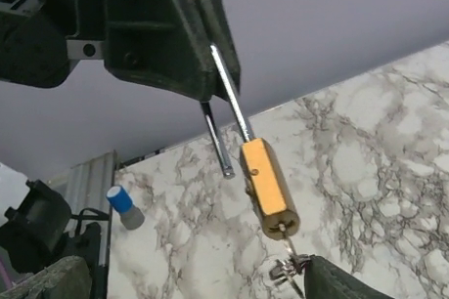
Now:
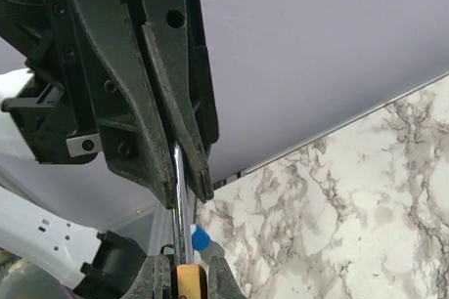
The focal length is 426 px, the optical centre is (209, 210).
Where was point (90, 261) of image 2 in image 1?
[16, 206]
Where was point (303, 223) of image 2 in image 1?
[222, 192]
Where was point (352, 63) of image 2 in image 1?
[270, 59]
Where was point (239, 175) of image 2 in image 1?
[157, 152]
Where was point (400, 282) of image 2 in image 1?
[309, 238]
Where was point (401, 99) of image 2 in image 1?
[309, 96]
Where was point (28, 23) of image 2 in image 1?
out of view
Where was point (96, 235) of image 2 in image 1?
[25, 182]
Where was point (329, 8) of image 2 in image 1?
[256, 5]
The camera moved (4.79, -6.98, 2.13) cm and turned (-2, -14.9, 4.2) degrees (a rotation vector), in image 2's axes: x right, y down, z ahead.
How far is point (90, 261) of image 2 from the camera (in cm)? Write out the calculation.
Match in image 1: (16, 206)
Lens distortion: small
With the camera's turn undone = (16, 206) rotated by (2, 14.9, -4.2) degrees = (137, 201)
Disparity in y = 201 - 261 = -60 px
Pixels from centre = 201 - 210 = -9 px
Depth = (focal length * move down - pixels from centre * move ahead) / disparity = (426 * (-6.98) - (-9) * 2.13) / (-60) = (-2973.48 - (-19.17)) / (-60) = -2954.31 / (-60) = 49.2 cm
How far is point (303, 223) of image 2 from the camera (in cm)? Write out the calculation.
Match in image 1: (222, 192)
Lens distortion: small
With the camera's turn undone = (222, 192) rotated by (2, 14.9, -4.2) degrees = (334, 171)
Disparity in y = 171 - 223 = -52 px
Pixels from centre = 171 - 210 = -39 px
Depth = (focal length * move down - pixels from centre * move ahead) / disparity = (426 * (-6.98) - (-39) * 2.13) / (-52) = (-2973.48 - (-83.07)) / (-52) = -2890.41 / (-52) = 55.6 cm
